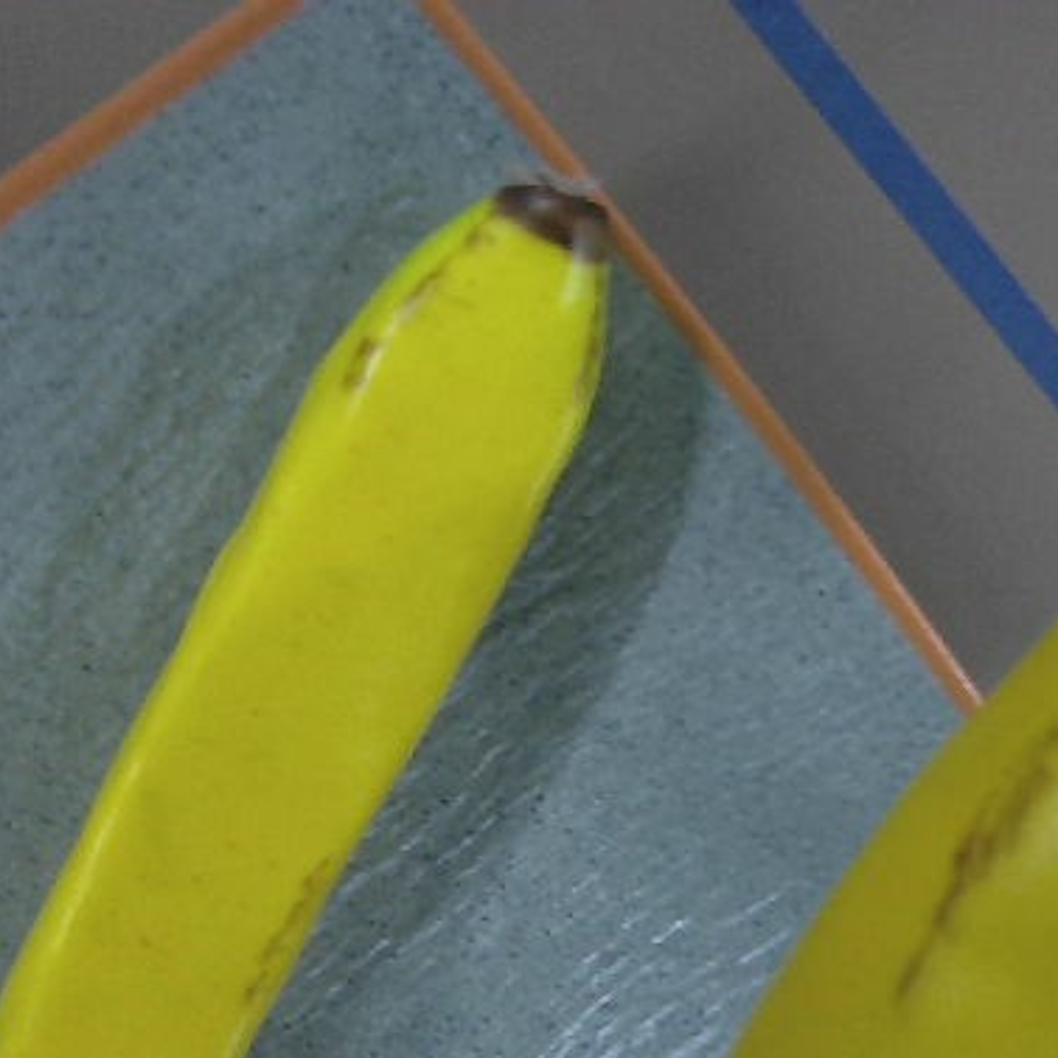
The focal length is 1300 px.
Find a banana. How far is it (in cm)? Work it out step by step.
Location: (349, 596)
Edge pixels: (138, 717), (360, 832)
Size in pixels = √((360 − 138)² + (832 − 717)²) = 250 px
True size ≈ 3.4 cm
Distance = focal length × true size / size in pixels = 1300 × 3.4 / 250 = 17.7 cm
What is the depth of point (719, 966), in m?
0.22
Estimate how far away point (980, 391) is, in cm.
26.6
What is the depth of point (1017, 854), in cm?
11.4
